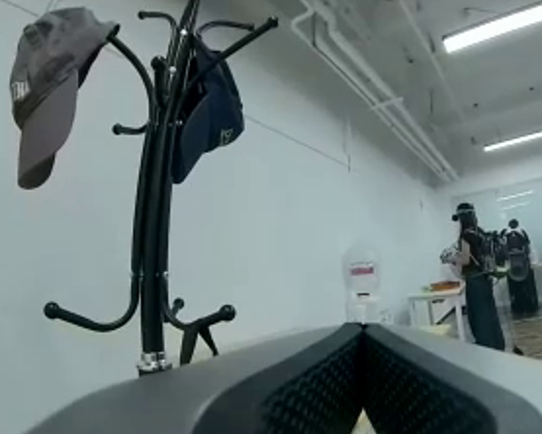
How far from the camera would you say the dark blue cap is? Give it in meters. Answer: 0.47
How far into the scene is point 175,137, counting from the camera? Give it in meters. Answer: 0.47
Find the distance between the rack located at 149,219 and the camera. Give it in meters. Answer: 0.44
